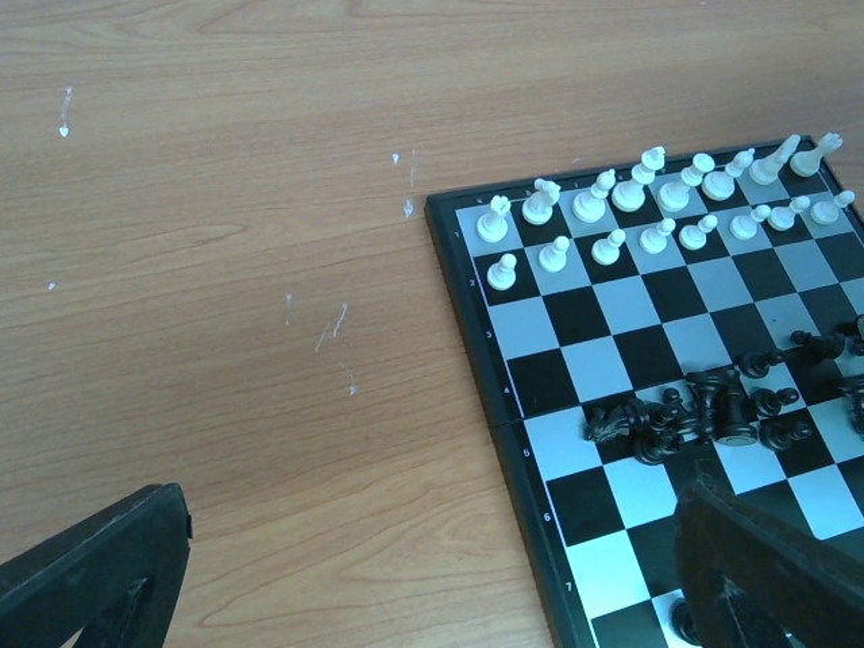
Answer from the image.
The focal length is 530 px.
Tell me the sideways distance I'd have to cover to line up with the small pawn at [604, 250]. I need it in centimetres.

10.0 centimetres to the right

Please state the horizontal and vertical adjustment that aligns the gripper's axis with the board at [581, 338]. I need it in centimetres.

8.2 centimetres to the right, then 5.6 centimetres down

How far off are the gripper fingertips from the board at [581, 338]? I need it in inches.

about 8.4 inches

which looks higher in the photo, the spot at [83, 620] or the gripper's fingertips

the gripper's fingertips

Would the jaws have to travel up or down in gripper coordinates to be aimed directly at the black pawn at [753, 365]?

down

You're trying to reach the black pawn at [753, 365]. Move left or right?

right

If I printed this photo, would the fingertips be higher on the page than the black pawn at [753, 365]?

no

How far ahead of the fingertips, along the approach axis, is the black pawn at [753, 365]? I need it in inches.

about 7.0 inches

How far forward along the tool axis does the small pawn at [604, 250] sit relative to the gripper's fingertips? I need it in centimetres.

about 22.2 centimetres

